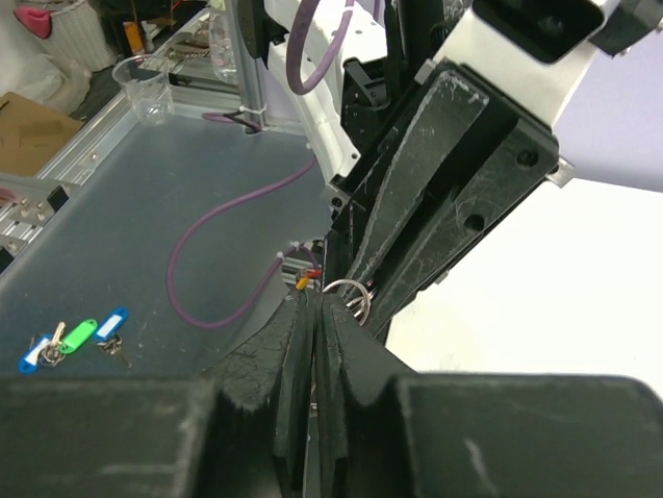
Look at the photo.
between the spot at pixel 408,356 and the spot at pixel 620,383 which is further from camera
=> The spot at pixel 408,356.
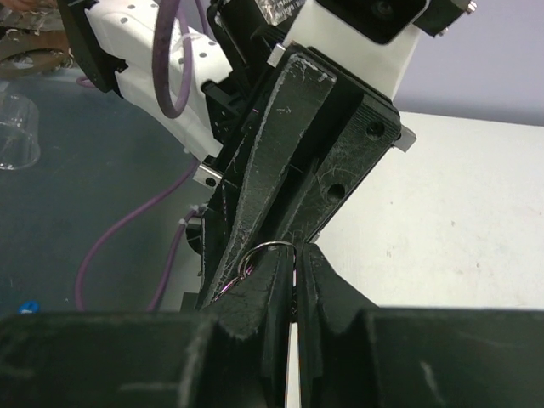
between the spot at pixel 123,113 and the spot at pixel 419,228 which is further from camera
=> The spot at pixel 123,113.
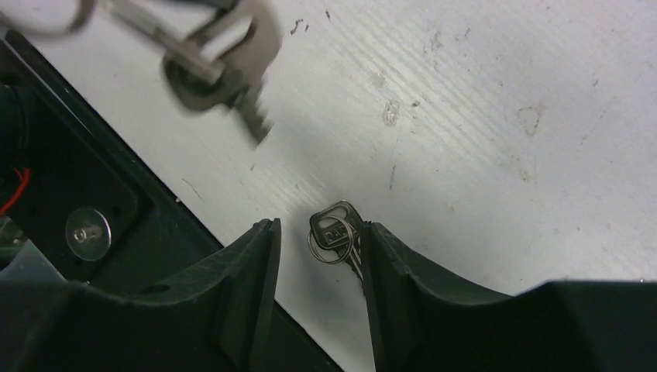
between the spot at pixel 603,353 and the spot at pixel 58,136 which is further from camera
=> The spot at pixel 58,136.
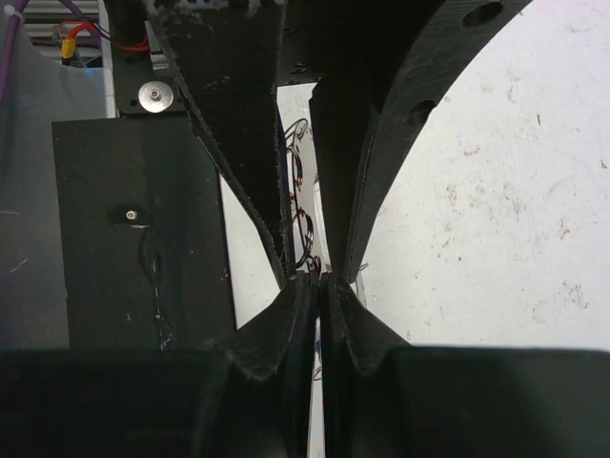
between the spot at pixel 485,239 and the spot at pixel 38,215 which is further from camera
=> The spot at pixel 485,239.
